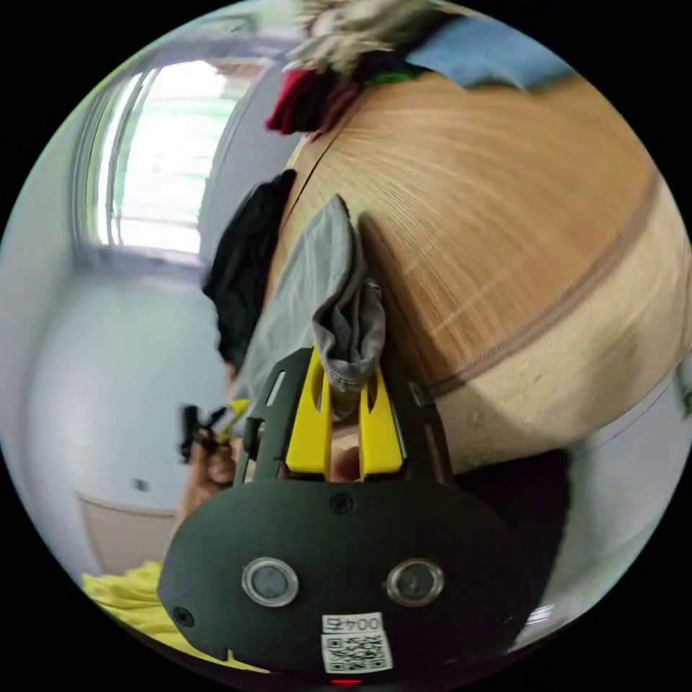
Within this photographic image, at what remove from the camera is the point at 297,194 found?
0.512 metres

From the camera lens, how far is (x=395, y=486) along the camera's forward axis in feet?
0.159

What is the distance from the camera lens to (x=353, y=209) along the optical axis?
0.759ft
